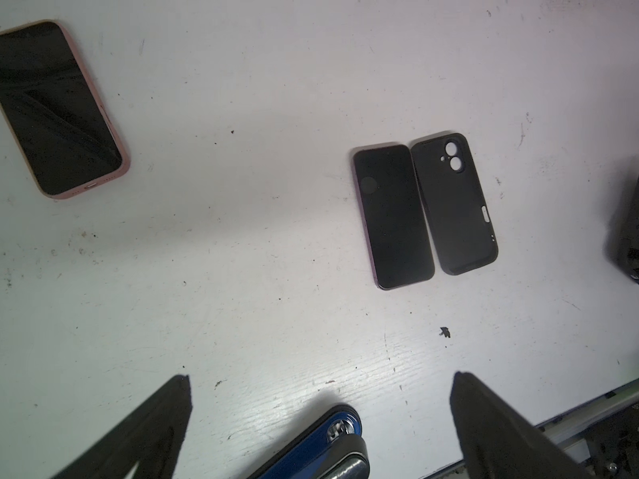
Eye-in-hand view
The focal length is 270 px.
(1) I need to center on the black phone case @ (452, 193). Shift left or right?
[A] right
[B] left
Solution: A
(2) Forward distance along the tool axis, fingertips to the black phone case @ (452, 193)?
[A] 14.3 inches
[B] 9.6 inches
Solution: B
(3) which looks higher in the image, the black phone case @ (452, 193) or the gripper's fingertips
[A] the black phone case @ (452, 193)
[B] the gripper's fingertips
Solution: A
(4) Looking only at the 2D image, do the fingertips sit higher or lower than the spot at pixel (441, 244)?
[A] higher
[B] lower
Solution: B
